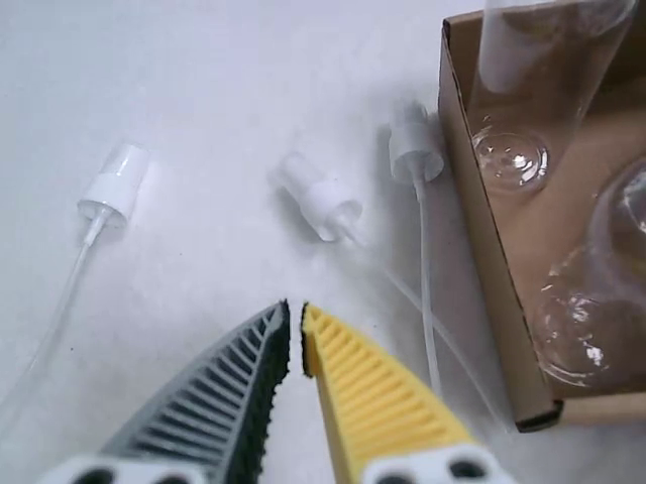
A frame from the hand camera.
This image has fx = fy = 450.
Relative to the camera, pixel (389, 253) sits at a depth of 19.9 centimeters.
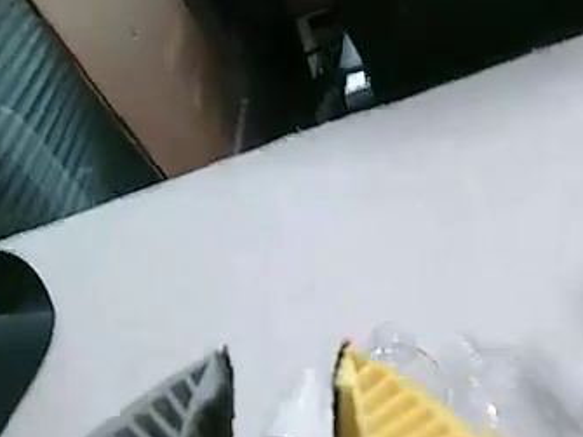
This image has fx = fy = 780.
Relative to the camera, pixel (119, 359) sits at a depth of 42.9 centimeters.
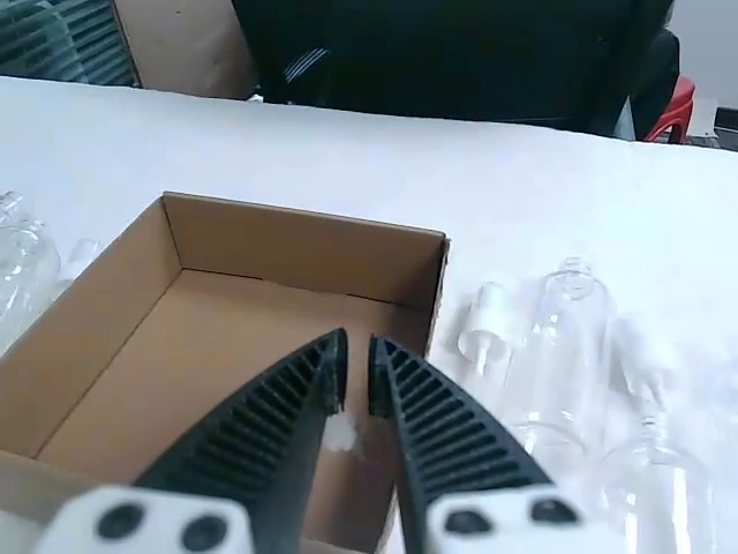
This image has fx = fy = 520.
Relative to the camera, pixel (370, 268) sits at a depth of 27.5 centimeters.
